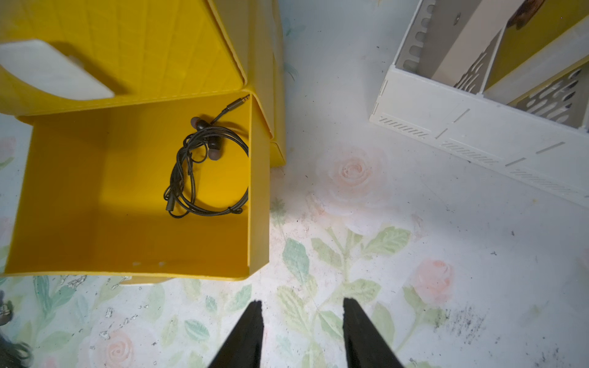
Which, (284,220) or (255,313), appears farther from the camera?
(284,220)

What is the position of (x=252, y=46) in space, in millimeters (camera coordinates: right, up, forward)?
(-31, 92, 142)

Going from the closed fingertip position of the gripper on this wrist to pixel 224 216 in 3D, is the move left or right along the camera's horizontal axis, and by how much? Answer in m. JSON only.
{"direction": "left", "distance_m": 0.071}

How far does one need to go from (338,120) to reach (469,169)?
17.5cm

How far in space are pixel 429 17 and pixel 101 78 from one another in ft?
1.30

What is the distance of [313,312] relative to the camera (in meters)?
0.25

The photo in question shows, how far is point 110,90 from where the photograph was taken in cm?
11.9

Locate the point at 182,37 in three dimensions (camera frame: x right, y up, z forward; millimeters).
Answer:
(-55, 69, 100)

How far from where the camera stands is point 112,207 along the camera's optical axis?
0.21 meters

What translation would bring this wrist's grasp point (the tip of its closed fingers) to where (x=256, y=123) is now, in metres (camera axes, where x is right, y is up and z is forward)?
(-0.032, 0.099, 0.065)

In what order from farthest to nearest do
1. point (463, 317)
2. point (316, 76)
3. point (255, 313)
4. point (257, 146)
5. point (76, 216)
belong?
point (316, 76), point (463, 317), point (76, 216), point (257, 146), point (255, 313)

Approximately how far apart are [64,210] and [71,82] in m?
0.13

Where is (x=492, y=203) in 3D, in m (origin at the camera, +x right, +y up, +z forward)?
(0.237, -0.015, 0.251)

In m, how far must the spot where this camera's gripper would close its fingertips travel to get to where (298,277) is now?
0.17

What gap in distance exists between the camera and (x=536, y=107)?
0.747ft

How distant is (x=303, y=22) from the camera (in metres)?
0.33

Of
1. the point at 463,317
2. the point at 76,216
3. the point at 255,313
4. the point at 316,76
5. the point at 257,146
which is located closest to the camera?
the point at 255,313

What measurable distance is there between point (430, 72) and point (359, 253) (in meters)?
0.20

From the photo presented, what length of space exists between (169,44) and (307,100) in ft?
0.73

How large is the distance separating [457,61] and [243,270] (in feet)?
0.76

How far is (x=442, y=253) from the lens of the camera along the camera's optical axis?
245 millimetres

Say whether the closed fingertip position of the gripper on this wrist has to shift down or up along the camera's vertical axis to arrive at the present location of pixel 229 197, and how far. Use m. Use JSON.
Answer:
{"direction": "up", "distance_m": 0.044}

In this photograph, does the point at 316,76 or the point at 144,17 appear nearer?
the point at 144,17

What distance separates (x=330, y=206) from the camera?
10.61 inches

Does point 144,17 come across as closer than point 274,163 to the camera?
Yes

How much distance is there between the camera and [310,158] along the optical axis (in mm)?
285

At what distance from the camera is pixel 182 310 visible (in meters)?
0.26
